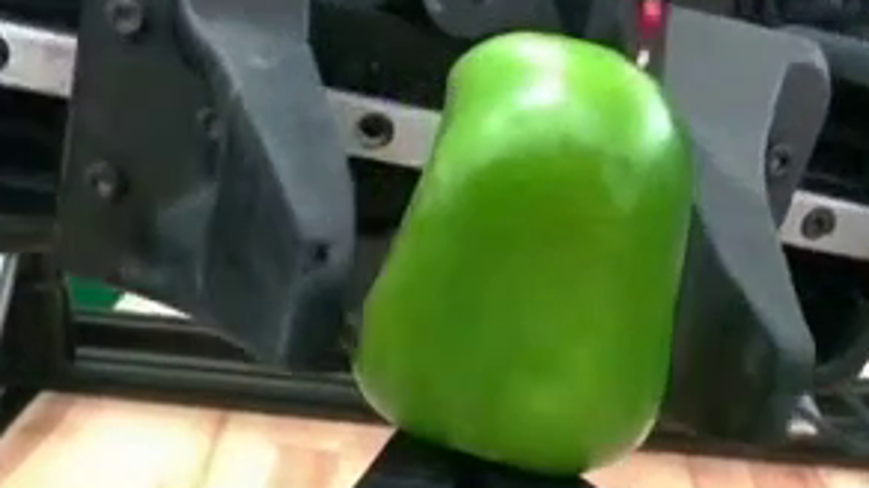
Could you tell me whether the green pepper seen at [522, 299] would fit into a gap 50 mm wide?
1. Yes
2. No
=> 1.
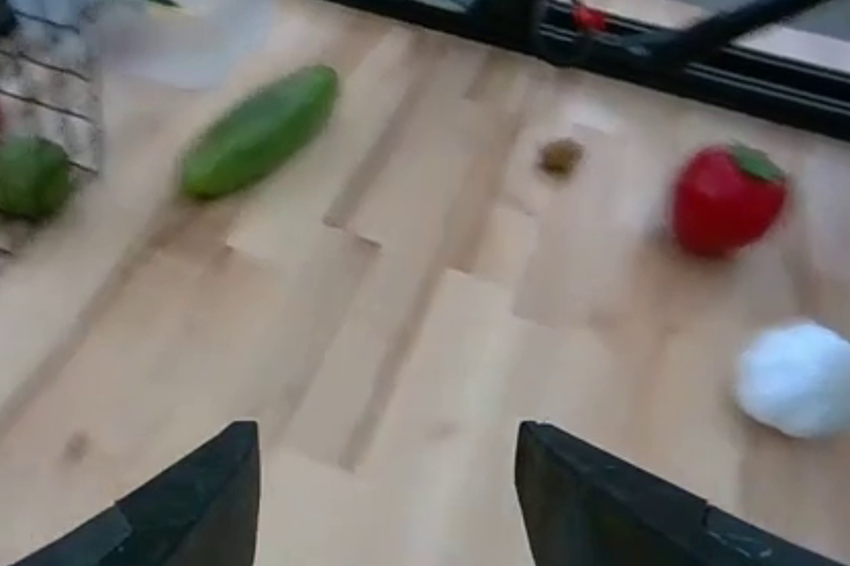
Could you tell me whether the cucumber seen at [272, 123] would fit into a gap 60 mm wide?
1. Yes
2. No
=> 1.
